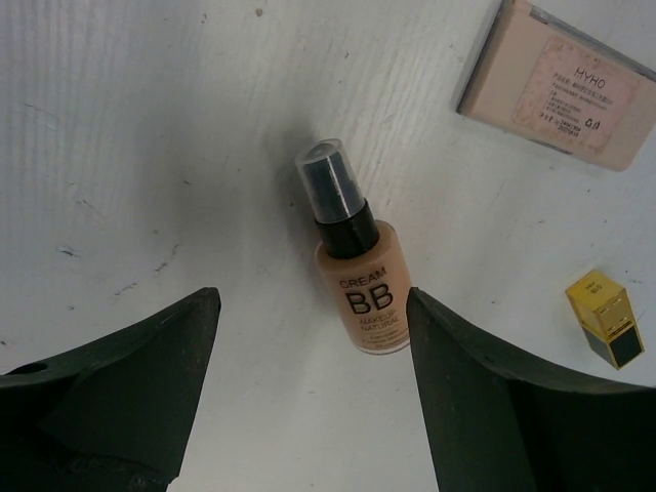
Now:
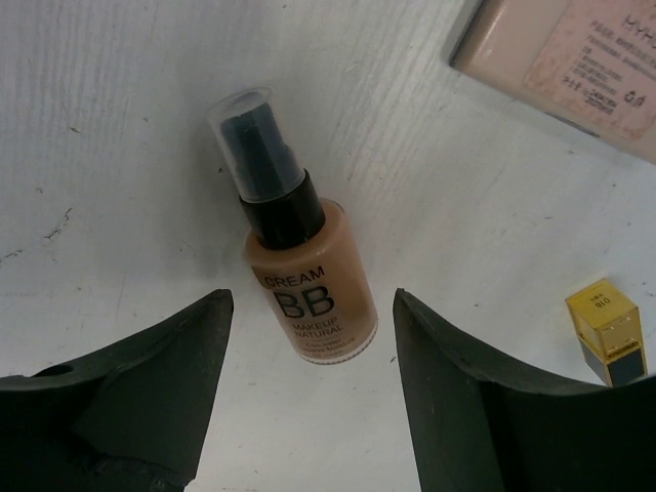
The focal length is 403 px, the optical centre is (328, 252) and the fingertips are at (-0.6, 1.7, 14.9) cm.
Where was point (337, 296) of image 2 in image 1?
[394, 292]
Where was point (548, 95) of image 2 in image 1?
[531, 127]
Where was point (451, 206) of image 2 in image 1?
[466, 219]
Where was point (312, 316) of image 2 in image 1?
[376, 310]
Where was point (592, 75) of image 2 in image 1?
[560, 110]
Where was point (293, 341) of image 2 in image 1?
[358, 337]
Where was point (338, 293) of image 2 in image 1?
[395, 290]
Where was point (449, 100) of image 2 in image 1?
[458, 137]
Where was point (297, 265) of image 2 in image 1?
[363, 269]
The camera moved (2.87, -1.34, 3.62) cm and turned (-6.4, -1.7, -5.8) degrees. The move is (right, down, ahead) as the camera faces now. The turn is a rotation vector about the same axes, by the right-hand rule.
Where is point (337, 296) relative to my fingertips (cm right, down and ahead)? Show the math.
Match in image 1: (394, 292)
Lens distortion: small
Without the rotation = (394, 292) rotated by (6.4, 1.7, 5.8) degrees = (404, 254)
Disparity in x = 404 - 337 = 67 px
Pixels from centre = 404 - 328 = 76 px
Depth = (focal length * move right - pixels from centre * move ahead) / disparity = (403 * 2.87 - 76 * 3.62) / 67 = (1156.61 - 275.12) / 67 = 881.49 / 67 = 13.2 cm
Right of the camera = (x - centre x) * depth / focal length = (337 - 328) * 13.2 / 403 = 0.3 cm
Down from the camera = (y - centre y) * depth / focal length = (296 - 252) * 13.2 / 403 = 1.4 cm
Offset = (right, down, depth) - fingertips = (0.3, 1.4, 13.2) - (-0.6, 1.7, 14.9) = (0.9, -0.3, -1.7) cm
Between the fingers? maybe
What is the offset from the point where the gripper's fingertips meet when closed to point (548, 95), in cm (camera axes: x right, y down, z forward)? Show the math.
Match in image 1: (531, 127)
Lens distortion: small
Without the rotation = (531, 127) rotated by (6.4, 1.7, 5.8) degrees = (569, 97)
Disparity in x = 569 - 548 = 21 px
Pixels from centre = 569 - 328 = 241 px
Depth = (focal length * move right - pixels from centre * move ahead) / disparity = (403 * 2.87 - 241 * 3.62) / 21 = (1156.61 - 872.42) / 21 = 284.19 / 21 = 13.5 cm
Right of the camera = (x - centre x) * depth / focal length = (548 - 328) * 13.5 / 403 = 7.4 cm
Down from the camera = (y - centre y) * depth / focal length = (95 - 252) * 13.5 / 403 = -5.3 cm
Offset = (right, down, depth) - fingertips = (7.4, -5.3, 13.5) - (-0.6, 1.7, 14.9) = (8.0, -7.0, -1.4) cm
Between the fingers? no
